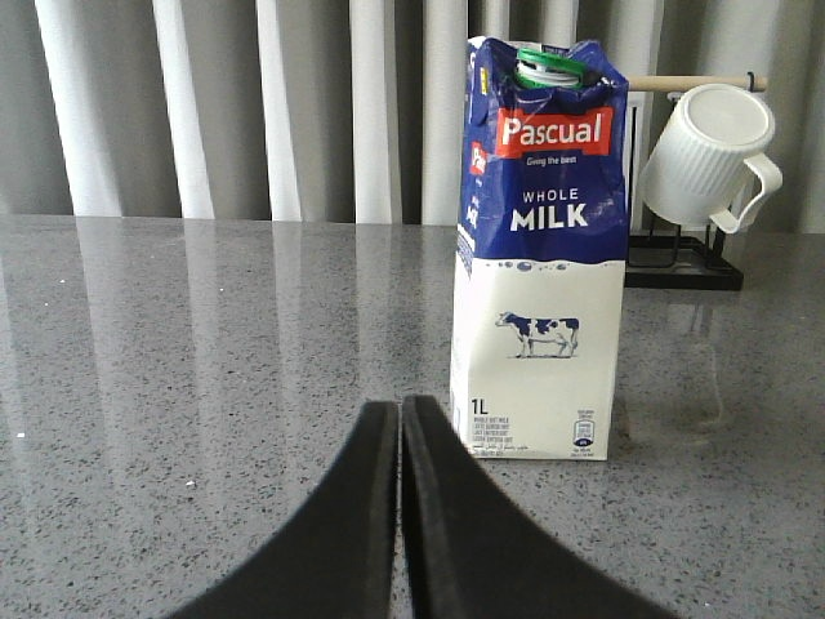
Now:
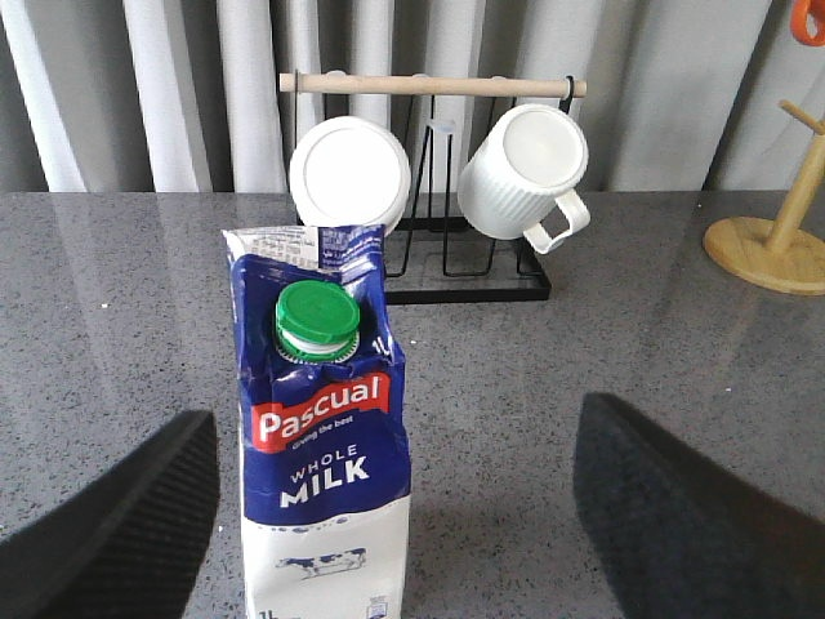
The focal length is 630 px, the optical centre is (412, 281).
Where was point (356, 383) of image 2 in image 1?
[581, 121]
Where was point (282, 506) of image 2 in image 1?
[512, 228]
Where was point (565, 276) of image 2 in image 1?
[758, 278]
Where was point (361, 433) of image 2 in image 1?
[582, 179]
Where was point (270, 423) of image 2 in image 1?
[512, 126]
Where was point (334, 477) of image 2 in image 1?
[557, 218]
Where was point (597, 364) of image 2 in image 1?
[804, 330]
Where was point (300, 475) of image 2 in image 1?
[530, 197]
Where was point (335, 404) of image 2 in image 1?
[563, 138]
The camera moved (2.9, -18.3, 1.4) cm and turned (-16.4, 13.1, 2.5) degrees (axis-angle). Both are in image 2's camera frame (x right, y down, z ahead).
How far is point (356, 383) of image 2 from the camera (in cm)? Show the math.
In image 1: (581, 121)
Lens distortion: small
Corrected for the turn = (581, 121) rotated by (16.4, -13.1, -2.5) degrees = (432, -88)
Parallax in y = -88 − 383 = -471 px
Pixels from centre = -88 − 281 = -369 px
Depth = (focal length × move down − pixels from centre × move ahead) / parallax = (630 × (-18.3) − (-369) × 1.4) / (-471) = (-11529 − (-516.6)) / (-471) = -11012.4 / (-471) = 23.4 cm
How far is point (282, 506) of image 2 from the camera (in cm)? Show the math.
In image 1: (512, 228)
Lens distortion: small
Corrected for the turn = (512, 228) rotated by (16.4, -13.1, -2.5) degrees = (361, 36)
Parallax in y = 36 − 506 = -470 px
Pixels from centre = 36 − 281 = -245 px
Depth = (focal length × move down − pixels from centre × move ahead) / parallax = (630 × (-18.3) − (-245) × 1.4) / (-470) = (-11529 − (-343)) / (-470) = -11186 / (-470) = 23.8 cm
